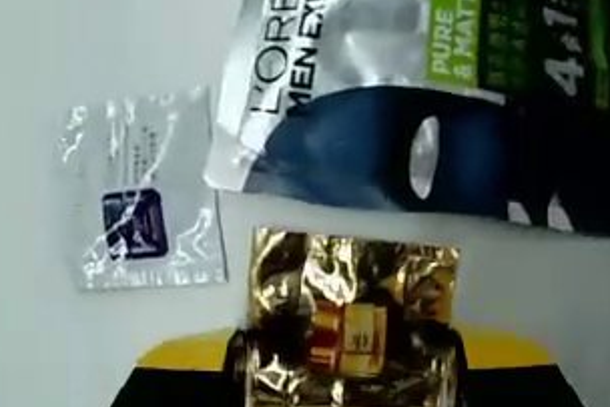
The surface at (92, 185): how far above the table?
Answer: 0.0cm
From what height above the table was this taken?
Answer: 12.8cm
